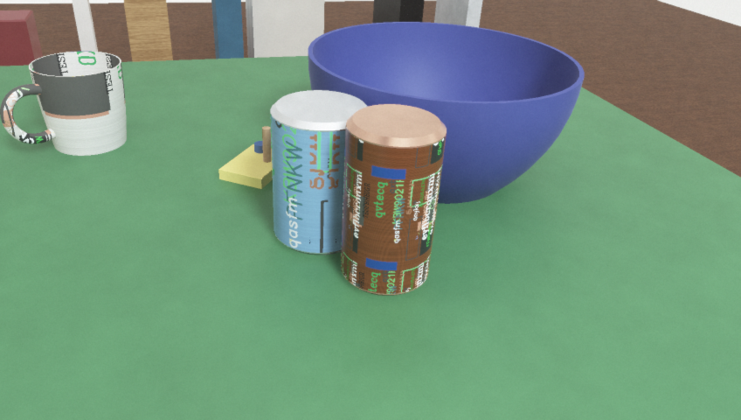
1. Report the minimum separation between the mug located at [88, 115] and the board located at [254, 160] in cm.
~12.5cm
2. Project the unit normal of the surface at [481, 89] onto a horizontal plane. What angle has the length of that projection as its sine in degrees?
~66°
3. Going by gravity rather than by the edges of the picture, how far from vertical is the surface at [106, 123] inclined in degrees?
~6°
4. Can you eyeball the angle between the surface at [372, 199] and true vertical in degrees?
~0°
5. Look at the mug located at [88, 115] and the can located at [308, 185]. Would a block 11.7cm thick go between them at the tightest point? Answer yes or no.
yes
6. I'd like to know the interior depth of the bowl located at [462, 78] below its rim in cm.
~11.0cm
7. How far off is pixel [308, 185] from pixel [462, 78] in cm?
~31.1cm
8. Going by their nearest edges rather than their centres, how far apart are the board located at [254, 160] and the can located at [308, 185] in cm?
~5.3cm
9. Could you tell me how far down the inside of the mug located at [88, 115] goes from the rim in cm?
~8.0cm
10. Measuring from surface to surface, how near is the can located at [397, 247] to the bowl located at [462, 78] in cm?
~3.2cm
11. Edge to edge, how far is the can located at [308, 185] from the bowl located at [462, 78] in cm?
~0.7cm
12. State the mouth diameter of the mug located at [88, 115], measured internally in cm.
~7.9cm
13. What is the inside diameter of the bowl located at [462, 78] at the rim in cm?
~24.2cm
